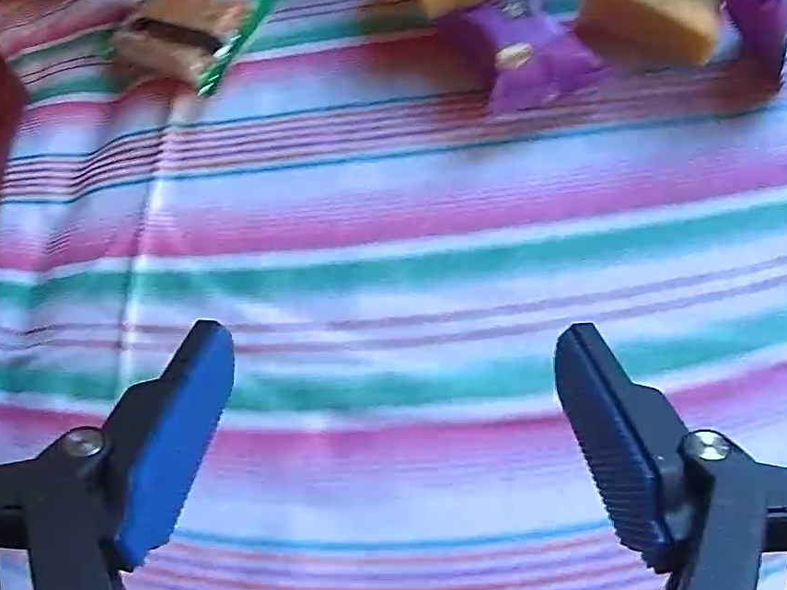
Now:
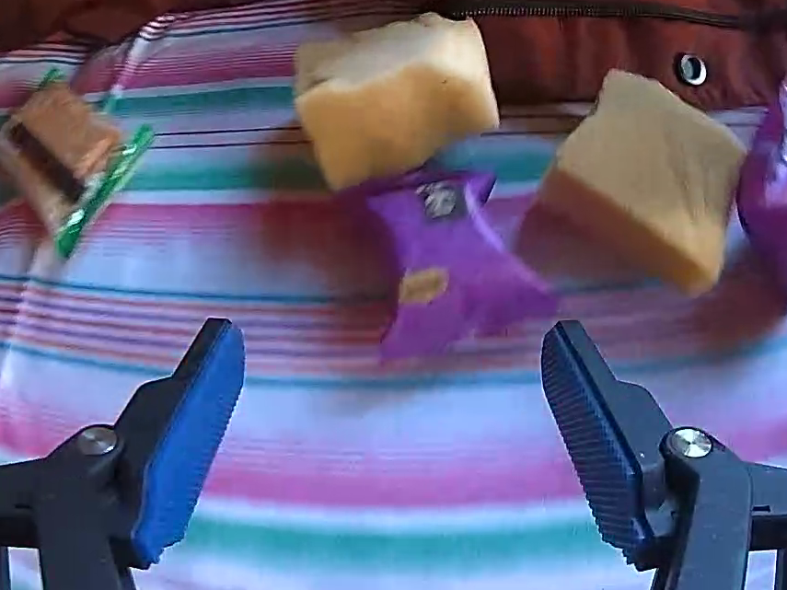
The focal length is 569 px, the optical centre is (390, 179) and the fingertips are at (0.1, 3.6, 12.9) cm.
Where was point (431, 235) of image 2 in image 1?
[513, 26]
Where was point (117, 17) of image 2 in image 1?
out of view
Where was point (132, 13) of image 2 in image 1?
out of view
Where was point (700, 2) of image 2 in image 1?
out of view
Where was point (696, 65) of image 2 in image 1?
out of view
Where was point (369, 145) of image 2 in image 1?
out of view
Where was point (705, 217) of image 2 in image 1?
[703, 8]
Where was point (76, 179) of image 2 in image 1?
[214, 37]
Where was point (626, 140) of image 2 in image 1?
out of view
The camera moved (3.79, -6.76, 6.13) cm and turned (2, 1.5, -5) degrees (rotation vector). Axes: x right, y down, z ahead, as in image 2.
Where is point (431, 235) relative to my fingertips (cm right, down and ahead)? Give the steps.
Match in image 1: (513, 26)
Lens distortion: small
With the camera's turn undone = (513, 26) rotated by (-2, -1.5, 5) degrees = (508, 58)
Parallax in y = 58 - 235 = -177 px
Pixels from centre = 58 - 179 = -121 px
Depth = (focal length × move down - pixels from centre × move ahead) / parallax = (569 × (-6.76) - (-121) × 6.13) / (-177) = (-3846.44 - (-741.73)) / (-177) = -3104.71 / (-177) = 17.5 cm
Right of the camera = (x - centre x) × depth / focal length = (431 - 390) × 17.5 / 569 = 1.3 cm
Down from the camera = (y - centre y) × depth / focal length = (235 - 179) × 17.5 / 569 = 1.7 cm
From the fingertips = (right, down, depth) - fingertips = (1.3, 1.7, 17.5) - (0.1, 3.6, 12.9) = (1.2, -1.9, 4.6) cm
Would the fingertips close on that exact spot? no
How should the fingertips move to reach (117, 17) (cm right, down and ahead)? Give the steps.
Match in image 1: out of view, so can't triangulate
Estimated depth ≈ 27.8 cm
Right of the camera ≈ -15.1 cm
Down from the camera ≈ -9.0 cm
From the fingertips = (right, down, depth) - fingertips = (-15.1, -9.0, 27.8) - (0.1, 3.6, 12.9) = (-15.2, -12.6, 14.9) cm
Would the fingertips close on that exact spot? no
